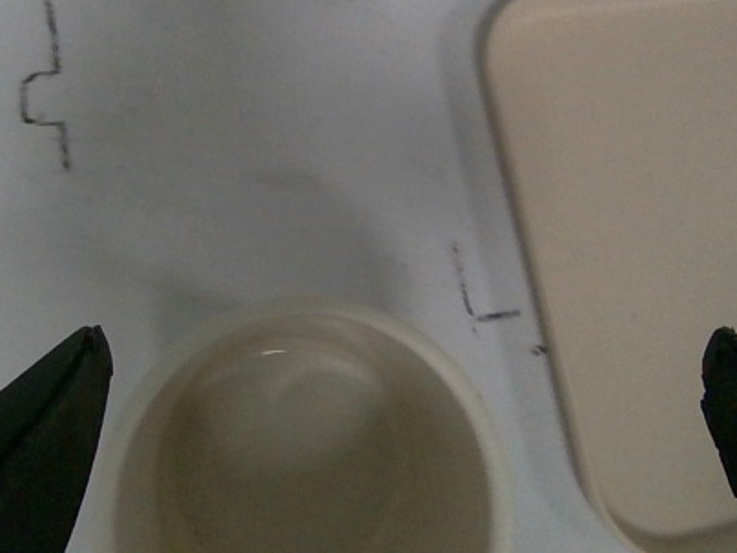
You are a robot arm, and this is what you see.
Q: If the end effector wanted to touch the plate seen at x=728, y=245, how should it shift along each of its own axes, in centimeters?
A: Right 14.6 cm, down 9.2 cm, forward 15.2 cm.
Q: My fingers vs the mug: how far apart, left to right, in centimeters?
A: Left 1.4 cm.
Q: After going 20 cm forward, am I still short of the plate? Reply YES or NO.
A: NO.
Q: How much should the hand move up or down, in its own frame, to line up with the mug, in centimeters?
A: Down 13.3 cm.
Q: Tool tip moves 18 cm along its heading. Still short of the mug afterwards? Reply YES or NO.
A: NO.
